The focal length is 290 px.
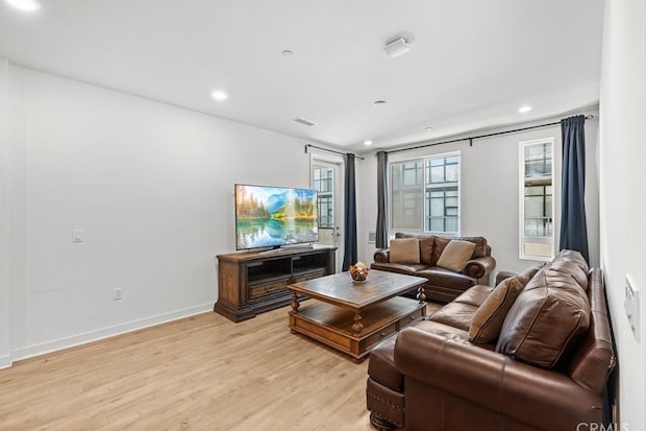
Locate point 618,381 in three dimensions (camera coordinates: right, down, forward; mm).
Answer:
(1191, 667, 1163)

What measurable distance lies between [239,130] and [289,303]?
2.50 metres

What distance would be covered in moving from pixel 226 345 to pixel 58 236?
1887mm

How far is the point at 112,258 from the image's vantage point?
10.0 feet

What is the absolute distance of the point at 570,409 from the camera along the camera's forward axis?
43.2 inches

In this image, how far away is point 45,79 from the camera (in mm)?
2692

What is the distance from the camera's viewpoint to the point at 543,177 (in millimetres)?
4142

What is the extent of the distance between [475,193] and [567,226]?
4.17ft

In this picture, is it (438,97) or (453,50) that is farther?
(438,97)

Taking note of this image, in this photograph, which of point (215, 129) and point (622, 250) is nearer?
point (622, 250)

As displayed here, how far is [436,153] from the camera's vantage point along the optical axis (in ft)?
16.8

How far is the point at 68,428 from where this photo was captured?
176cm

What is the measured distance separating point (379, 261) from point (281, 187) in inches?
78.2

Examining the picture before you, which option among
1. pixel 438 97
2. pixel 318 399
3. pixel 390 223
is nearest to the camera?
pixel 318 399

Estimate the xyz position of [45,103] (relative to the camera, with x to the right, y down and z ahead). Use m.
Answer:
(-2.55, -1.03, 2.69)

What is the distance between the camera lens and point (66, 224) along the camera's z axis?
2.80 metres

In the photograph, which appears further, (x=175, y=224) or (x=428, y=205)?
(x=428, y=205)

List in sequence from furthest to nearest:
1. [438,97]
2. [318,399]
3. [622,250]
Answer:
[438,97]
[318,399]
[622,250]

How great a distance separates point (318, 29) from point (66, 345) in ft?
11.7

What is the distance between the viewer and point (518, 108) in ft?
11.8

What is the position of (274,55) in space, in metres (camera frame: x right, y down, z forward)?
(-0.40, -1.32, 2.41)

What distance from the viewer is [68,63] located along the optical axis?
2.52m

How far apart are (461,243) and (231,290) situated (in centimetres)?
328
